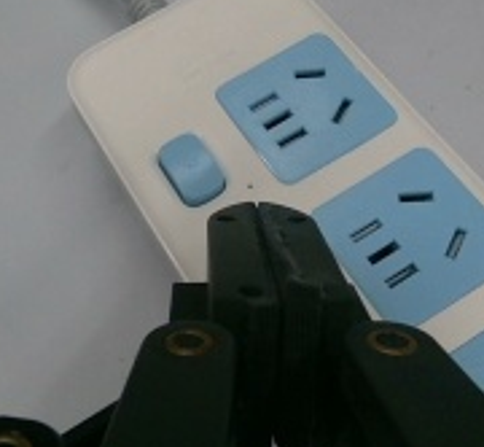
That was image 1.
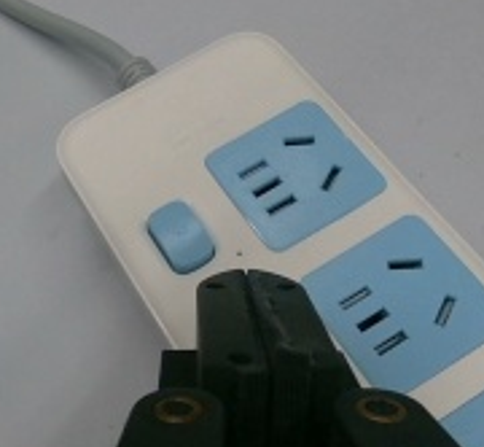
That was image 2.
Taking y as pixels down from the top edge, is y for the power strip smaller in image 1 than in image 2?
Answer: yes
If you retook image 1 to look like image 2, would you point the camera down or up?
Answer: up
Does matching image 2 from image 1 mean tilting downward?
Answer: no
